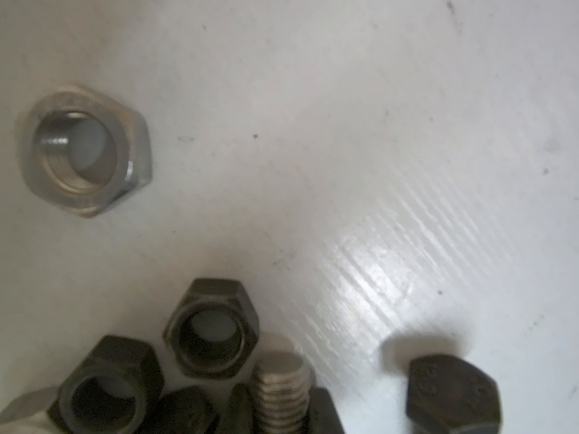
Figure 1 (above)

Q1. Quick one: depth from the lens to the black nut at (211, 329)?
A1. approx. 84 millimeters

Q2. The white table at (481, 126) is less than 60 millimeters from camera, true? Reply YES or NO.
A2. NO

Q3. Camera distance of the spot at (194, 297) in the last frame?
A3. approx. 77 millimeters

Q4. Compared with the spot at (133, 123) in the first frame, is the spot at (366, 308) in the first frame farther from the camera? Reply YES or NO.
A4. YES

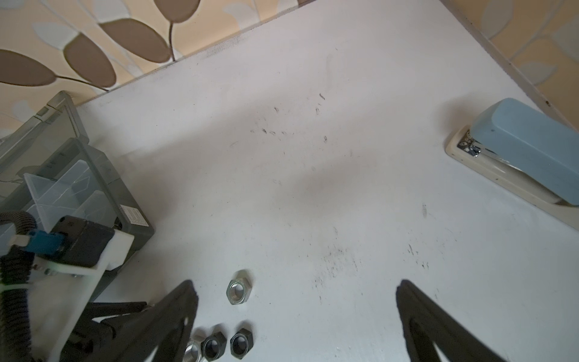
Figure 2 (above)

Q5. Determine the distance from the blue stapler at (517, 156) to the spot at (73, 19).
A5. approx. 624 millimeters

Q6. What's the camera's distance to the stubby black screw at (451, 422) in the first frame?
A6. approx. 79 millimeters

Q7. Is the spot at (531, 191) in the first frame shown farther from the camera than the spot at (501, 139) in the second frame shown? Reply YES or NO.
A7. NO

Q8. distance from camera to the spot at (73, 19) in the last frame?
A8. approx. 330 millimeters

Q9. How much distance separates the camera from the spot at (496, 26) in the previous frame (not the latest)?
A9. approx. 79 millimeters

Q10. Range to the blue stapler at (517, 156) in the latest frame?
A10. approx. 184 millimeters

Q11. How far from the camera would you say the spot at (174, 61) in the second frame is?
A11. approx. 426 millimeters

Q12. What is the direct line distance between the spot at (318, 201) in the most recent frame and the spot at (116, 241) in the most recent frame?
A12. approx. 202 millimeters

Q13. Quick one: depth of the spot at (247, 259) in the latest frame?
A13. approx. 248 millimeters

